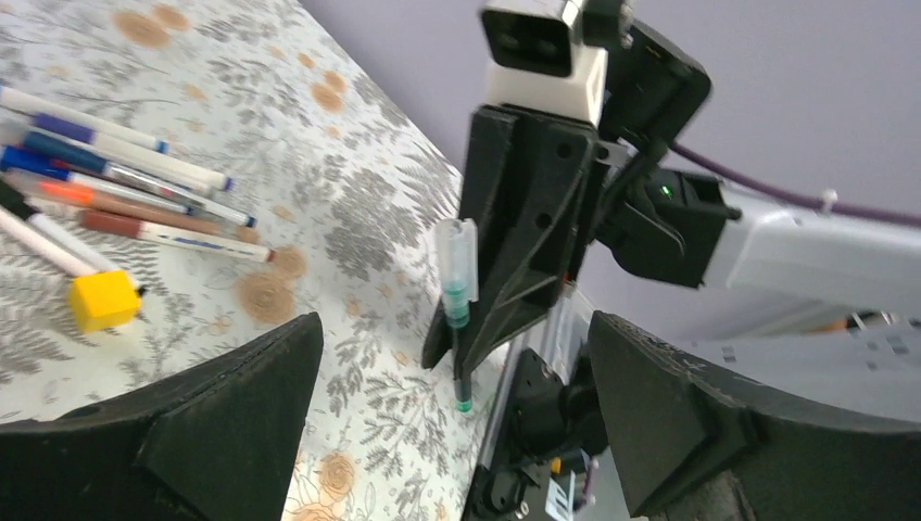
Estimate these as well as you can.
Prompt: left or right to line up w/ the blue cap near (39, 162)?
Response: left

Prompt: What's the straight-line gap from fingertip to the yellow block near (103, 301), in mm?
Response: ~228 mm

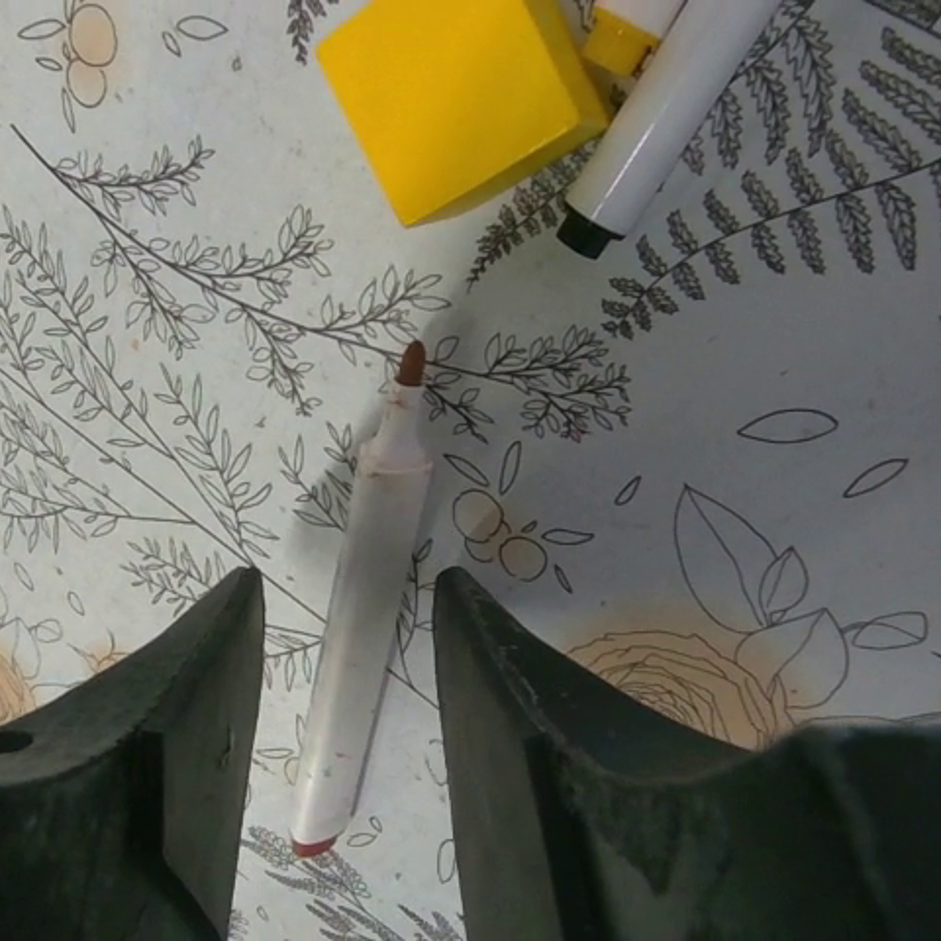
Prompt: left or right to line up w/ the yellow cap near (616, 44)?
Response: right

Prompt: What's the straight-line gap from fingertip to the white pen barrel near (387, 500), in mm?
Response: ~17 mm

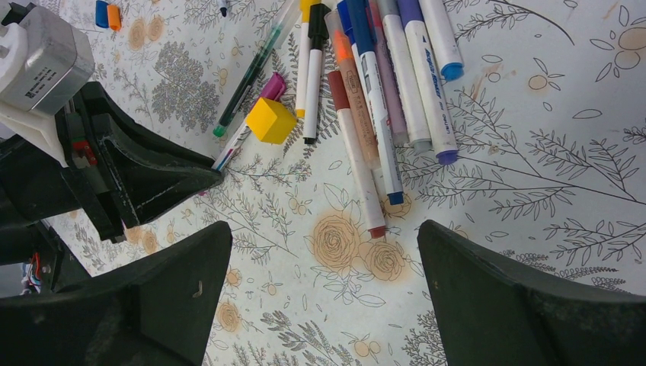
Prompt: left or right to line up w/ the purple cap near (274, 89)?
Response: left

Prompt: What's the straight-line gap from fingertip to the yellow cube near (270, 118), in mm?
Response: ~130 mm

